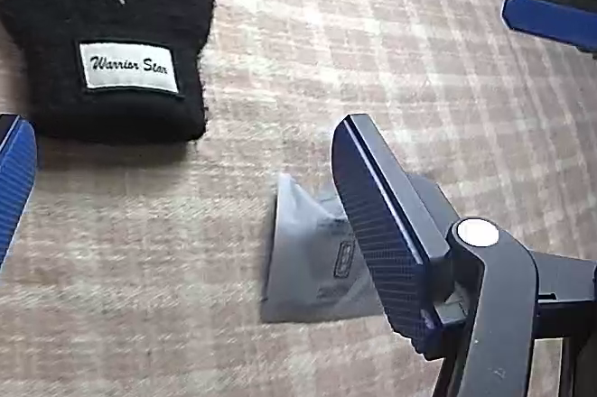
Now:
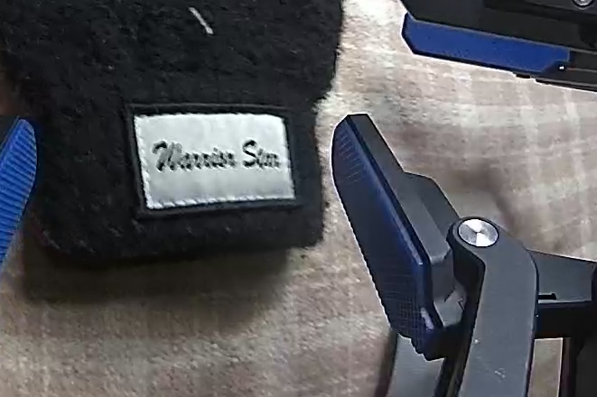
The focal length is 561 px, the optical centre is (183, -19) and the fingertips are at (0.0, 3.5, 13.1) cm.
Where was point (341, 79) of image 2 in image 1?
[220, 43]
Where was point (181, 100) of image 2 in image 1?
[108, 37]
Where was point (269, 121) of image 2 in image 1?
[161, 50]
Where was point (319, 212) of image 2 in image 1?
[199, 111]
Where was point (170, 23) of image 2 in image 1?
out of view
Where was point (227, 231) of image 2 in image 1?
[143, 119]
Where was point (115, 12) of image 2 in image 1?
out of view
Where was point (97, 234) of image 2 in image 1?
[60, 102]
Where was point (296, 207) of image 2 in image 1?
[179, 99]
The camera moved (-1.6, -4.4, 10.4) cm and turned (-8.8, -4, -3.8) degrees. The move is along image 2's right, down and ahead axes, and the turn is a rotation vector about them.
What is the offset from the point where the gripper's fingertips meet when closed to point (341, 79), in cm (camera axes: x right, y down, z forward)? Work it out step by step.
Same point in image 1: (220, 43)
Lens distortion: small
Corrected for the turn = (220, 43) rotated by (8.8, 4, 3.8) degrees = (258, -40)
Disparity in y = -40 - 79 = -119 px
Pixels from centre = -40 - (-19) = -21 px
Depth = (focal length · move down - pixels from centre · move ahead) / disparity = (561 · (-4.4) - (-21) · 10.4) / (-119) = (-2468.4 - (-218.4)) / (-119) = -2250 / (-119) = 18.9 cm
Right of the camera ≈ 5.6 cm
Down from the camera ≈ 3.4 cm
Offset = (right, down, depth) - fingertips = (5.6, 3.4, 18.9) - (0.0, 3.5, 13.1) = (5.6, -0.1, 5.8) cm
Would the fingertips close on that exact spot? no
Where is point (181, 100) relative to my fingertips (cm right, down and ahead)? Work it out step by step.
Same point in image 1: (108, 37)
Lens distortion: small
Corrected for the turn = (108, 37) rotated by (8.8, 4, 3.8) degrees = (147, -53)
Disparity in y = -53 - 100 = -153 px
Pixels from centre = -53 - (-19) = -34 px
Depth = (focal length · move down - pixels from centre · move ahead) / disparity = (561 · (-4.4) - (-34) · 10.4) / (-153) = (-2468.4 - (-353.6)) / (-153) = -2114.8 / (-153) = 13.8 cm
Right of the camera = (x - centre x) · depth / focal length = (181 - 183) · 13.8 / 561 = 0.0 cm
Down from the camera = (y - centre y) · depth / focal length = (100 - (-19)) · 13.8 / 561 = 2.9 cm
Offset = (right, down, depth) - fingertips = (0.0, 2.9, 13.8) - (0.0, 3.5, 13.1) = (0.0, -0.6, 0.7) cm
Would the fingertips close on that exact spot? maybe
